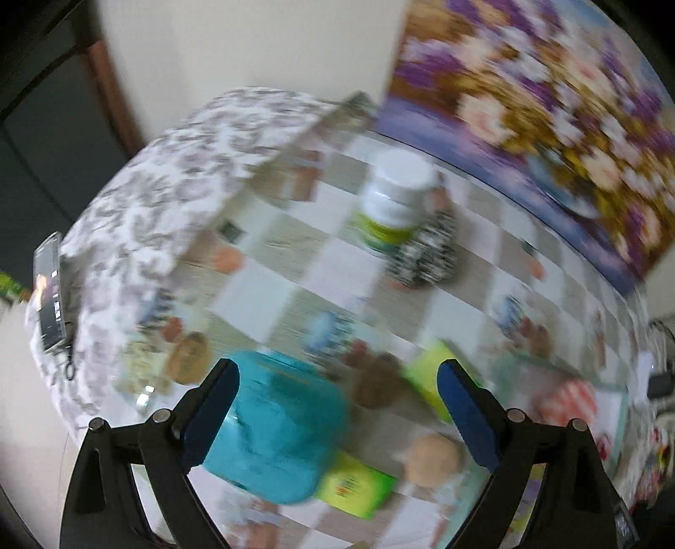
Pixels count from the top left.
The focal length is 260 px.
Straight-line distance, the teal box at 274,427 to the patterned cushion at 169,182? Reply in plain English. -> The vector from the teal box at 274,427 to the patterned cushion at 169,182 has a length of 36.7 cm.
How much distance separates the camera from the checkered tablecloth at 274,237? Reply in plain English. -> The checkered tablecloth at 274,237 lies at roughly 26.3 cm from the camera.
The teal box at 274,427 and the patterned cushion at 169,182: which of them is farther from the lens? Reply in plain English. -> Of the teal box at 274,427 and the patterned cushion at 169,182, the one with the larger depth is the patterned cushion.
